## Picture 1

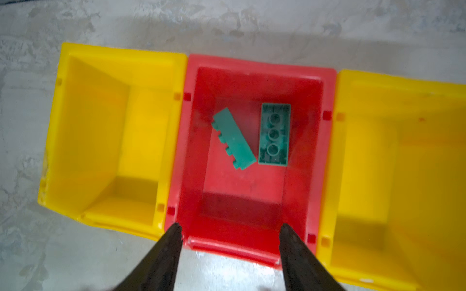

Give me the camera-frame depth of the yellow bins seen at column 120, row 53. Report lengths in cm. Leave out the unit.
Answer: 14
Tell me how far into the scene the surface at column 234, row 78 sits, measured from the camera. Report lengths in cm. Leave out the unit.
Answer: 15
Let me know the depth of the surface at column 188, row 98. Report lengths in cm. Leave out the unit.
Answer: 14
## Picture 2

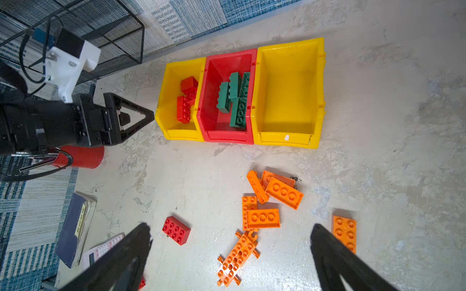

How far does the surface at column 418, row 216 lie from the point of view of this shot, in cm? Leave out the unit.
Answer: 26
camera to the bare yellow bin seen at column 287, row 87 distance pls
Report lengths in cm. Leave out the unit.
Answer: 37
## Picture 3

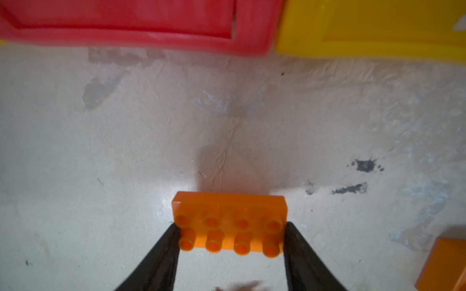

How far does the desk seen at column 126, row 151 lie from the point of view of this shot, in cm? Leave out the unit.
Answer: 12
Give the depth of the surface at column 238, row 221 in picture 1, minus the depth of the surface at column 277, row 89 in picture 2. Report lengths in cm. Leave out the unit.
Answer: -18
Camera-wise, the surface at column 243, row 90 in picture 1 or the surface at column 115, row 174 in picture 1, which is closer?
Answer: surface at column 243, row 90 in picture 1
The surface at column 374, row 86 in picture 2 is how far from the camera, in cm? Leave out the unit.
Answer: 31
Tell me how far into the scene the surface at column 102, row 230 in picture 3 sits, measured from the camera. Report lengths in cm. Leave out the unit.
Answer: 14
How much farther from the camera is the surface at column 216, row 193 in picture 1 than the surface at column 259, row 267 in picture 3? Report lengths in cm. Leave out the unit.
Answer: 7
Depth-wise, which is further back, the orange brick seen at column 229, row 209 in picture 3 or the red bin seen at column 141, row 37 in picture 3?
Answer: orange brick
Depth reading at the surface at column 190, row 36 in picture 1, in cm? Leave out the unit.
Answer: 22
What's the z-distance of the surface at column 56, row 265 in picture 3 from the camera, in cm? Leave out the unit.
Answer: 15
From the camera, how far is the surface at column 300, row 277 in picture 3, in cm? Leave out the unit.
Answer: 8
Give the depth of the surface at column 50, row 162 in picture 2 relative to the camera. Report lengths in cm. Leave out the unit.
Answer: 46
